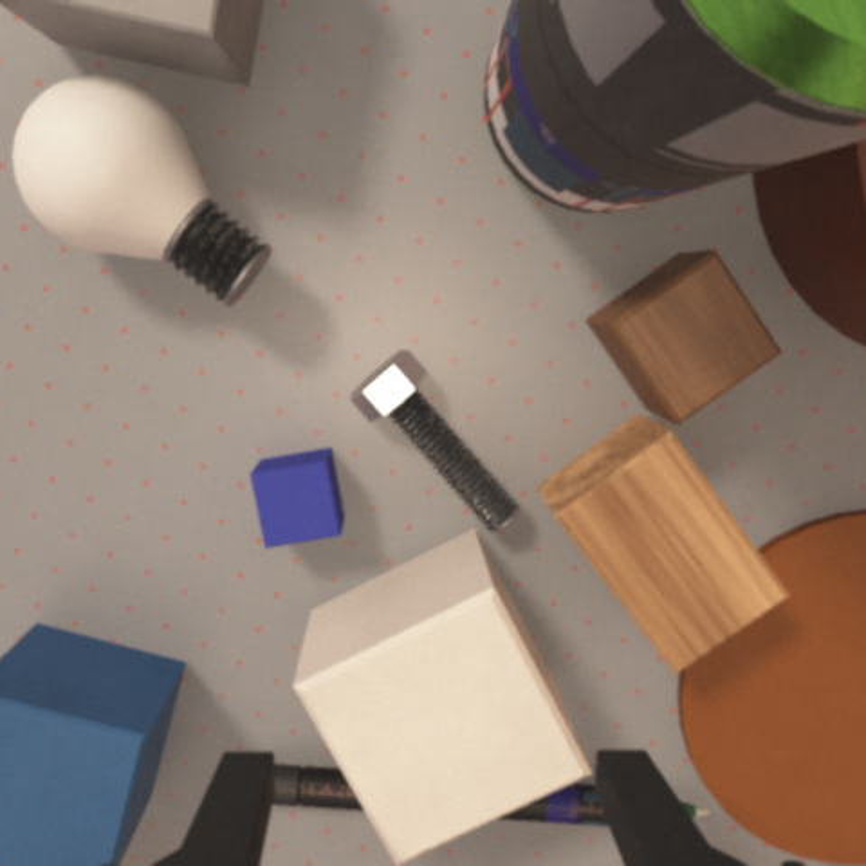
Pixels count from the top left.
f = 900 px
Q: Report the distance the block at (58,751) lies ahead of the fingertips along the gripper's heading. Round it.
A: 2 centimeters.
Q: How far sideways must you move the gripper to be aligned with the block at (663,542)? Round it.
A: Should be 5 centimeters to the right.
Q: State whether the block at (58,751) appears left or right of the gripper.
A: left
Q: What is the current distance between the fingertips and the coaster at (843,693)? Round it.
A: It measures 12 centimeters.
Q: Compute the left/right, up/down and forward/back components of the move to the cube at (684,334), in the hand frame. Round it.
A: It's 5 centimeters to the right, 8 centimeters up and 3 centimeters forward.
